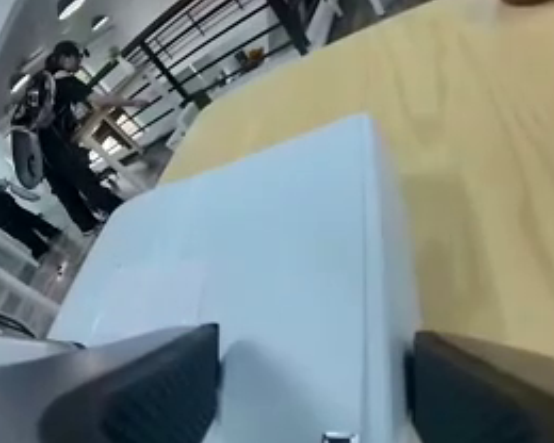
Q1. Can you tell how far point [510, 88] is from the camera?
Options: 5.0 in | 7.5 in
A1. 7.5 in

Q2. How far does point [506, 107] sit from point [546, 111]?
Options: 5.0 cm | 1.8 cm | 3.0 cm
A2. 3.0 cm

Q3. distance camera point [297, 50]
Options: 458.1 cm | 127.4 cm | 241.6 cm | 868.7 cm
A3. 241.6 cm

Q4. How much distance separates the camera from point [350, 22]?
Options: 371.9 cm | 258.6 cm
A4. 258.6 cm

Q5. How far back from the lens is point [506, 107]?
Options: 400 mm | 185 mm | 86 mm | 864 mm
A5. 185 mm

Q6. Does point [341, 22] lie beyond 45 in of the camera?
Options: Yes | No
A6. Yes

